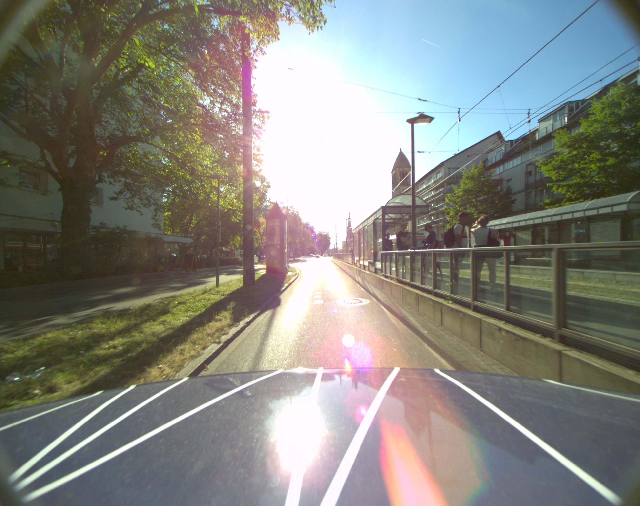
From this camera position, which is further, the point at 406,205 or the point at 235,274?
the point at 235,274

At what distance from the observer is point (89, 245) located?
29.6 ft

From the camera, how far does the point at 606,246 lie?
1037cm

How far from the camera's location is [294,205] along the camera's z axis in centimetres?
7427

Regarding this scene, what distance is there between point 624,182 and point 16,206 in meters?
37.2

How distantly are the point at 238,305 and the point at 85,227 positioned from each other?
290 inches

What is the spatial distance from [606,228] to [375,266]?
35.9 feet

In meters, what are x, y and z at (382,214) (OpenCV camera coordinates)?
(2.36, -1.59, 8.64)

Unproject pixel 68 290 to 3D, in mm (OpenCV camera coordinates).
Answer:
(-8563, 1193, 7624)

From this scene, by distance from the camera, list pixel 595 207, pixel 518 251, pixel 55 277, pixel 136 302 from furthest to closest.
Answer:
1. pixel 518 251
2. pixel 595 207
3. pixel 55 277
4. pixel 136 302

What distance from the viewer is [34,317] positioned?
5.12m

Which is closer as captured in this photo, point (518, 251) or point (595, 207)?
point (595, 207)

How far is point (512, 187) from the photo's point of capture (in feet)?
108

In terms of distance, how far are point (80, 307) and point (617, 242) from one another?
66.0 ft

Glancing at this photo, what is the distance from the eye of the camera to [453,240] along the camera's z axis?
17.7 feet

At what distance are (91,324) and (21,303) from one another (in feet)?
14.4

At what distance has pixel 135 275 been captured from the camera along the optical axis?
407 inches

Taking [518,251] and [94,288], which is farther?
[518,251]

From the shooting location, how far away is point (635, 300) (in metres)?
5.76

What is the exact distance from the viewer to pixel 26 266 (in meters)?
12.0

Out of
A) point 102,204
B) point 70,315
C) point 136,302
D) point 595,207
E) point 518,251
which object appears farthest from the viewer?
point 102,204

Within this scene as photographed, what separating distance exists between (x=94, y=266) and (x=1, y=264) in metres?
7.10

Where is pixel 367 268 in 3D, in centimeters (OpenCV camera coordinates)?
(242, 71, 1178)
